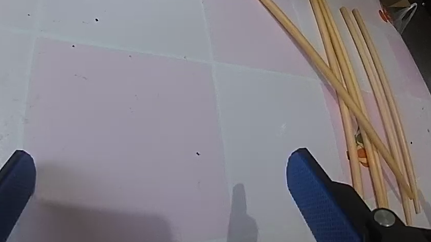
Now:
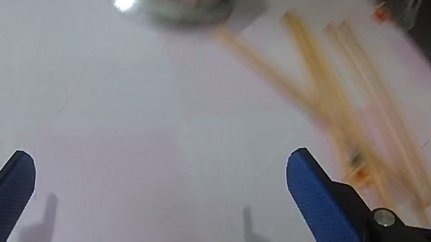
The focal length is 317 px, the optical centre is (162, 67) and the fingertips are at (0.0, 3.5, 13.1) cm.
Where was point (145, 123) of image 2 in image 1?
[176, 56]
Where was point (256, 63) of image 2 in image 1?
[281, 23]
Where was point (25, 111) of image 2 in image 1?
[47, 22]
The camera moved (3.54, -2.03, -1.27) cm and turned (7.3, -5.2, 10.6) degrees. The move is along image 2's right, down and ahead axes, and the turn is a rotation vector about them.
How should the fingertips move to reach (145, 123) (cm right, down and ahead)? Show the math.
Same point in image 1: (176, 56)
Lens distortion: small
Corrected for the turn = (176, 56) rotated by (-7.3, 5.2, -10.6) degrees = (206, 91)
Disparity in x = 206 − 145 = 61 px
Pixels from centre = 206 − 162 = 44 px
Depth = (focal length × move right − pixels from centre × move ahead) / disparity = (317 × 3.54 − 44 × (-1.27)) / 61 = (1122.18 − (-55.88)) / 61 = 1178.06 / 61 = 19.3 cm
Right of the camera = (x − centre x) × depth / focal length = (145 − 162) × 19.3 / 317 = -1.0 cm
Down from the camera = (y − centre y) × depth / focal length = (123 − 67) × 19.3 / 317 = 3.4 cm
From the fingertips = (right, down, depth) − fingertips = (-1.0, 3.4, 19.3) − (0.0, 3.5, 13.1) = (-1.0, -0.1, 6.2) cm
If I closed now, would that point be between the fingertips? no
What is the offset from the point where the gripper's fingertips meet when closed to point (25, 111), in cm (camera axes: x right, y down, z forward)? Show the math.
Same point in image 1: (47, 22)
Lens distortion: too large to triangulate
Estimated depth ≈ 17.1 cm
Right of the camera ≈ -7.9 cm
Down from the camera ≈ 2.6 cm
From the fingertips = (right, down, depth) − fingertips = (-7.9, 2.6, 17.1) − (0.0, 3.5, 13.1) = (-7.9, -0.9, 4.0) cm
If I closed now, would that point be between the fingertips? no
